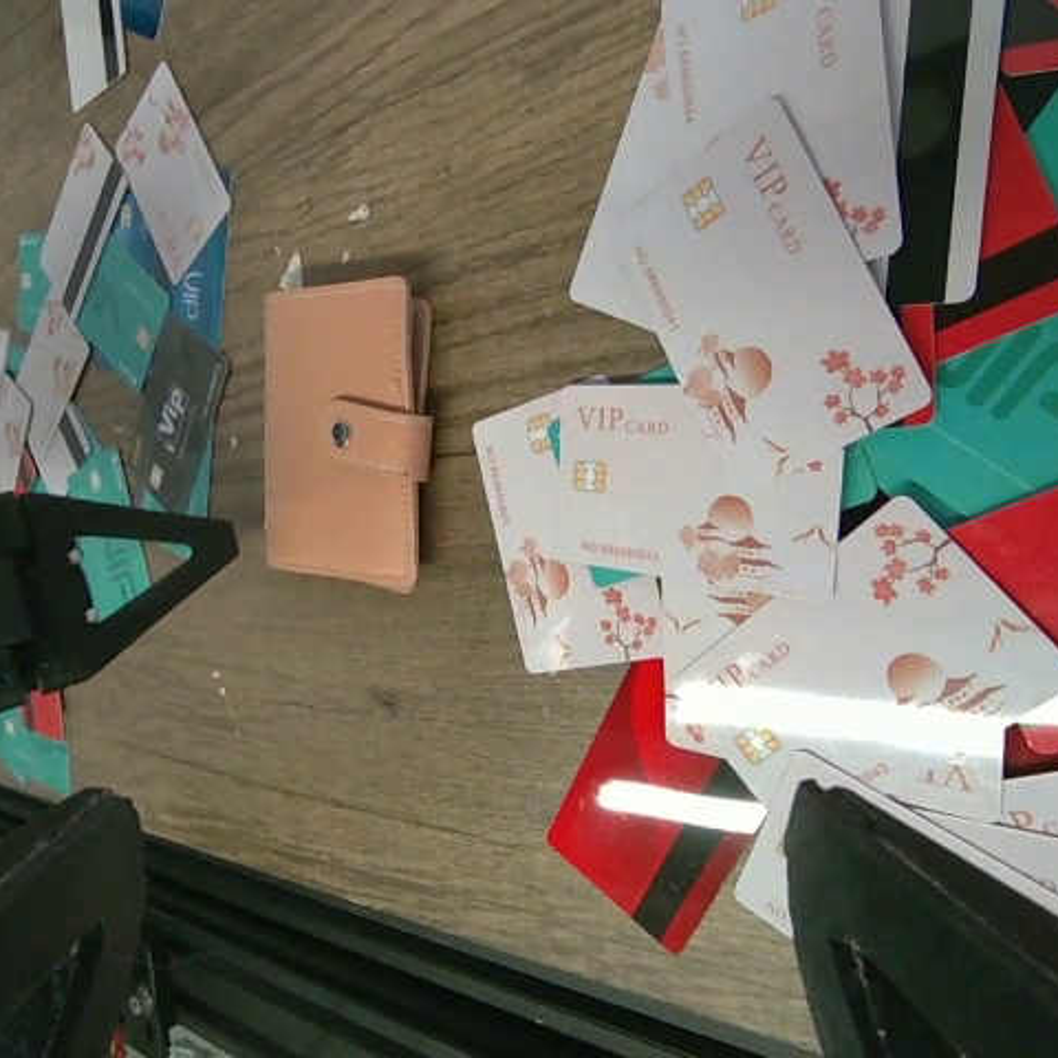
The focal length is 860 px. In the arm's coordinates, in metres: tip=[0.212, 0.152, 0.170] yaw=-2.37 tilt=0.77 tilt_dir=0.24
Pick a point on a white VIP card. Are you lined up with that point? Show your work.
White VIP card: at (902, 677)
Spot straight below the gripper: (863, 632)
Error right in the image ≈ 0.009 m
Error up in the image ≈ -0.010 m
Image right, in the arm's axes = (cos(yaw), sin(yaw)) = (cos(-2.37), sin(-2.37)) = (-0.717, -0.697)
Image up, in the arm's axes = (-sin(yaw), cos(yaw)) = (0.697, -0.717)
Move = error right × image right + error up × image up = 0.009 × (-0.717, -0.697) + (-0.010) × (0.697, -0.717) = (-0.013, 0.001) m
New position = tip + move = (0.212, 0.152) + (-0.013, 0.001) = (0.199, 0.153) m
Distance to move = √((-0.013)² + 0.001²) = 0.013 m
Lined up (within 0.02 m)? 0.013 < 0.02, so yes
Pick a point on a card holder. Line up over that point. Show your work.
Card holder: at (349, 430)
Spot straight below the gripper: (863, 632)
Error right in the image ≈ -0.166 m
Error up in the image ≈ 0.053 m
Image right, in the arm's axes = (cos(yaw), sin(yaw)) = (cos(-2.37), sin(-2.37)) = (-0.717, -0.697)
Image up, in the arm's axes = (-sin(yaw), cos(yaw)) = (0.697, -0.717)
Move = error right × image right + error up × image up = -0.166 × (-0.717, -0.697) + 0.053 × (0.697, -0.717) = (0.156, 0.078) m
New position = tip + move = (0.212, 0.152) + (0.156, 0.078) = (0.368, 0.230) m
Distance to move = √(0.156² + 0.078²) = 0.174 m
Lined up before the move (within 0.02 m)? 0.174 ≥ 0.02, so no
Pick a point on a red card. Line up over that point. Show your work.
Red card: at (662, 869)
Spot straight below the gripper: (863, 632)
Error right in the image ≈ -0.057 m
Error up in the image ≈ -0.081 m
Image right, in the arm's axes = (cos(yaw), sin(yaw)) = (cos(-2.37), sin(-2.37)) = (-0.717, -0.697)
Image up, in the arm's axes = (-sin(yaw), cos(yaw)) = (0.697, -0.717)
Move = error right × image right + error up × image up = -0.057 × (-0.717, -0.697) + (-0.081) × (0.697, -0.717) = (-0.016, 0.098) m
New position = tip + move = (0.212, 0.152) + (-0.016, 0.098) = (0.196, 0.250) m
Distance to move = √((-0.016)² + 0.098²) = 0.099 m
Lined up before the move (within 0.02 m)? 0.099 ≥ 0.02, so no
